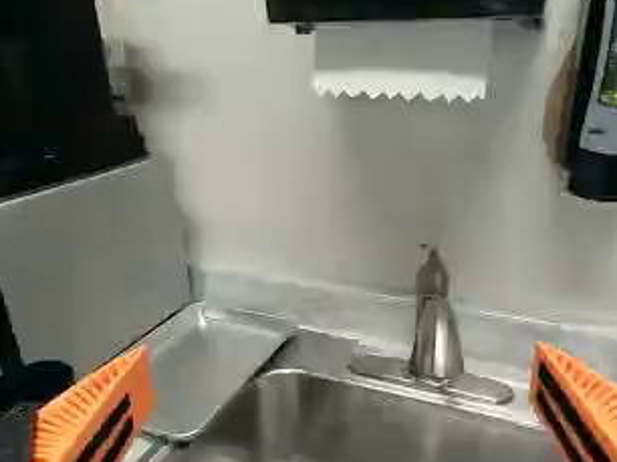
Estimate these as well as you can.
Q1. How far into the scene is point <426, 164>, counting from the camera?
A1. Approximately 73.3 cm.

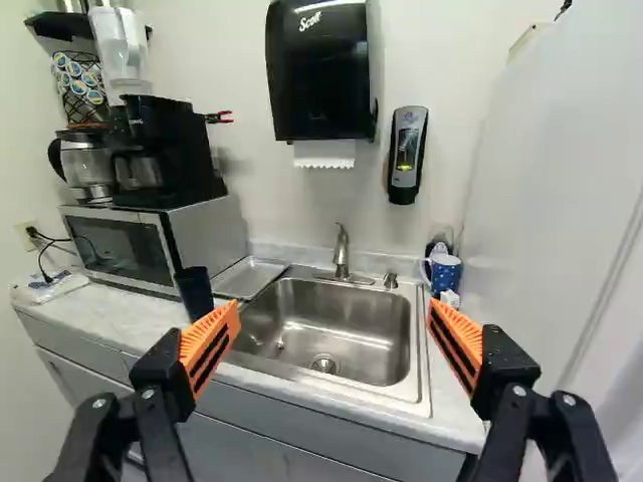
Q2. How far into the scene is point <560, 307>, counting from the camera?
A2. Approximately 26.8 cm.

